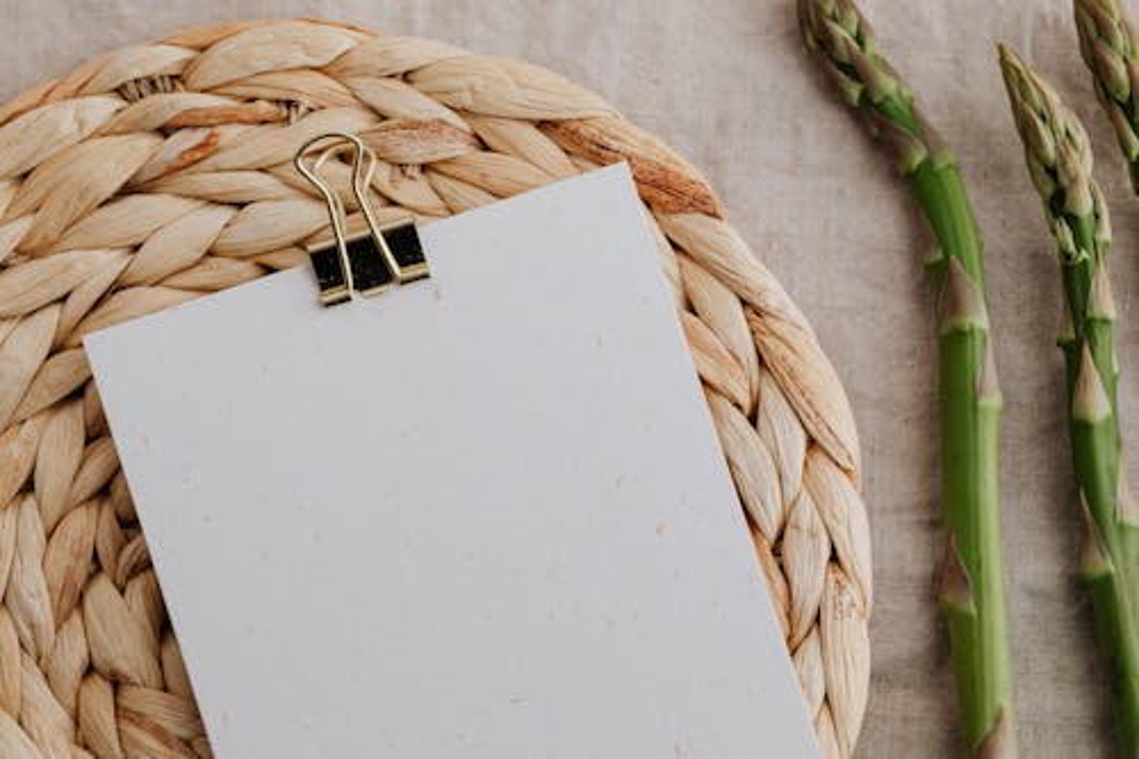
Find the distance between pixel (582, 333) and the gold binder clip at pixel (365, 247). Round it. About 0.04m.
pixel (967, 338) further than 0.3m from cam Yes.
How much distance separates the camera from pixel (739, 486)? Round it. About 0.37m.
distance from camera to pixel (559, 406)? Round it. About 0.36m.
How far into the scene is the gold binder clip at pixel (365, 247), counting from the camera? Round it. About 0.36m.
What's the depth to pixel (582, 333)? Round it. About 0.36m.
